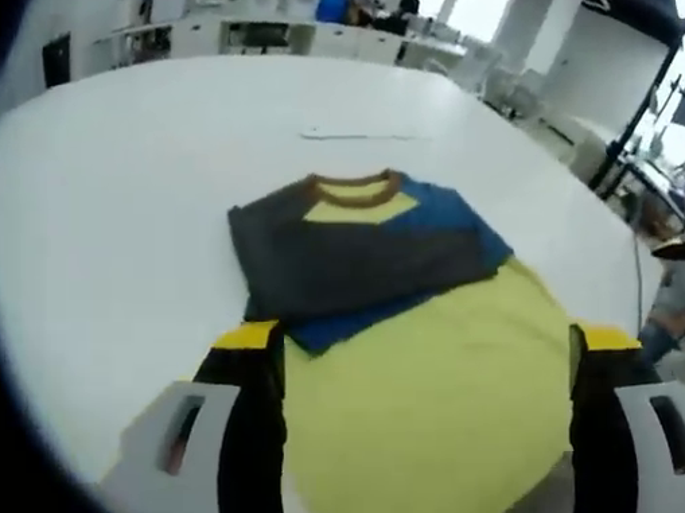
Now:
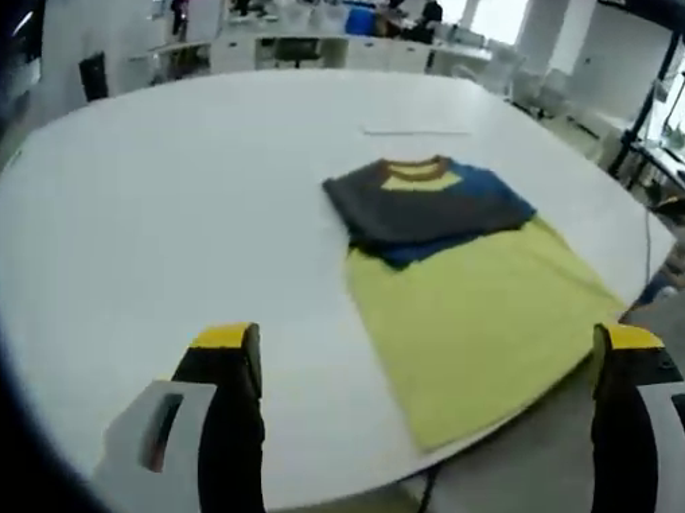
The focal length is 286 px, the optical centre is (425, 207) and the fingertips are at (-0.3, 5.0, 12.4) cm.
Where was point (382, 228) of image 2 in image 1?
[292, 293]
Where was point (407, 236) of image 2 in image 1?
[327, 305]
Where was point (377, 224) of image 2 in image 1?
[285, 286]
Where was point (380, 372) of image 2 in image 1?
[290, 494]
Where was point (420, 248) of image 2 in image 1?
[346, 321]
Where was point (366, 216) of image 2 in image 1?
[272, 272]
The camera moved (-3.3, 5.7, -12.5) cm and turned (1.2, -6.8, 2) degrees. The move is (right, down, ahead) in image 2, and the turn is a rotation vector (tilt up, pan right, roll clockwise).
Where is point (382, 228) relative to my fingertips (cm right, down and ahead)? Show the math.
Same point in image 1: (292, 293)
Lens distortion: too large to triangulate
Estimated depth ≈ 37.0 cm
Right of the camera = (x - centre x) × depth / focal length = (382 - 425) × 37.0 / 286 = -5.6 cm
Down from the camera = (y - centre y) × depth / focal length = (228 - 207) × 37.0 / 286 = 2.7 cm
From the fingertips = (right, down, depth) - fingertips = (-5.6, 2.7, 37.0) - (-0.3, 5.0, 12.4) = (-5.3, -2.3, 24.6) cm
Would the fingertips close on that exact spot? no
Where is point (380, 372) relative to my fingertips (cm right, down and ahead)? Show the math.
Same point in image 1: (290, 494)
Lens distortion: too large to triangulate
Estimated depth ≈ 23.4 cm
Right of the camera ≈ -4.2 cm
Down from the camera ≈ 15.5 cm
From the fingertips = (right, down, depth) - fingertips = (-4.2, 15.5, 23.4) - (-0.3, 5.0, 12.4) = (-3.9, 10.5, 11.0) cm
Would the fingertips close on that exact spot? no
